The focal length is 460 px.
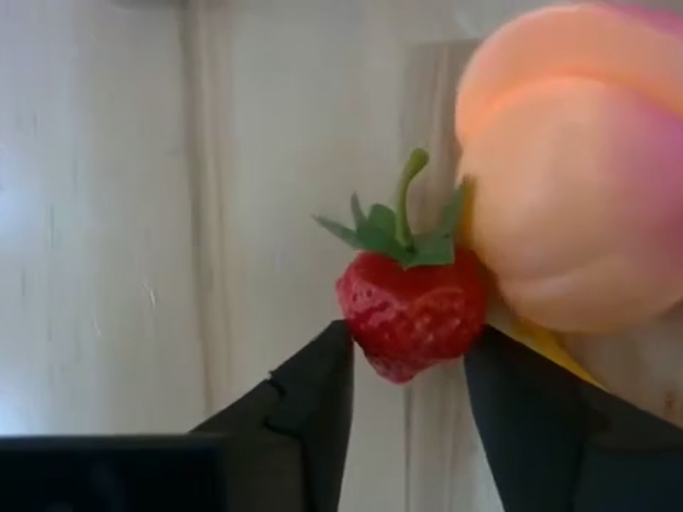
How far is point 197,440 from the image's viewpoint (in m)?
0.04

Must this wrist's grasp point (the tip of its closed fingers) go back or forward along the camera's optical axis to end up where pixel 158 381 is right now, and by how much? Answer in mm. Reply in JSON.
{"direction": "forward", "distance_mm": 24}

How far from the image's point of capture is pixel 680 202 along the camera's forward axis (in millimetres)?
72

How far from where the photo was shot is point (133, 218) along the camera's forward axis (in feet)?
0.43

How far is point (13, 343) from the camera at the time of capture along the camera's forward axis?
139 millimetres

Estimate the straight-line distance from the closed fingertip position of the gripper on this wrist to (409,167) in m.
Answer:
0.04

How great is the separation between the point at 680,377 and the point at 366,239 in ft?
0.28

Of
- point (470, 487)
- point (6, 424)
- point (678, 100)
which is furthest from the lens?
point (6, 424)

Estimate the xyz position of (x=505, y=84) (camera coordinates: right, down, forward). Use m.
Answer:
(0.031, -0.032, 0.085)

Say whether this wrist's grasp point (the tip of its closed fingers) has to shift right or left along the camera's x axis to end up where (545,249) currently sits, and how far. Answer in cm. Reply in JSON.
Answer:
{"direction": "right", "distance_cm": 1.9}

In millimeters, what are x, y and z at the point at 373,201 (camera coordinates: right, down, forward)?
(8, -14, 118)

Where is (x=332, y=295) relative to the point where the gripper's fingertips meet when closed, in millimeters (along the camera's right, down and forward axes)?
(-19, -10, 14)

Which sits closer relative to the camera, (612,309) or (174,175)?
(612,309)

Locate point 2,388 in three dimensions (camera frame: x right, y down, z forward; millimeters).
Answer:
(-100, 40, 141)

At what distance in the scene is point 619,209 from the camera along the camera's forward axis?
0.07 metres

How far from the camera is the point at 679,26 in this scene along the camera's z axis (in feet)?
0.24

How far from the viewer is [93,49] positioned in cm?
12.8

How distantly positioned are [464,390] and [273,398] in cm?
6.7

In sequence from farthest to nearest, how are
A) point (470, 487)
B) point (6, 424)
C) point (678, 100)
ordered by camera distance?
point (6, 424), point (470, 487), point (678, 100)

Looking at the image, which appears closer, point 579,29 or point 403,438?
point 579,29

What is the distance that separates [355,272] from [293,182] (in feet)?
0.11

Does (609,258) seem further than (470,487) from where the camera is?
No

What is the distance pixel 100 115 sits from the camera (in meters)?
0.13

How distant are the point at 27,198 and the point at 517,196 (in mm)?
132

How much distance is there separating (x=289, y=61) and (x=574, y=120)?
7.3 cm

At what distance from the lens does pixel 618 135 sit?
73 millimetres
